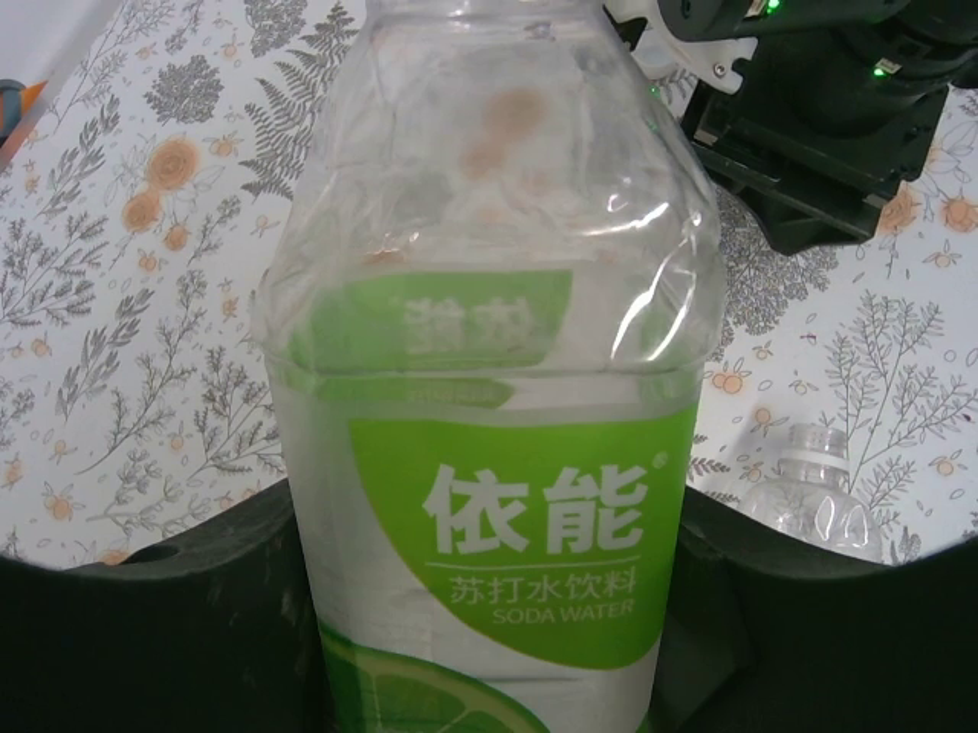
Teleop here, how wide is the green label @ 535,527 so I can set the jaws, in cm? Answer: around 3.5 cm
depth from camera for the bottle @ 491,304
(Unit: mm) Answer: around 65 mm
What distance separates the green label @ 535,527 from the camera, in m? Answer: around 0.068 m
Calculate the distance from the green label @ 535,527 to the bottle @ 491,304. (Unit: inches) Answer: around 1.0 in
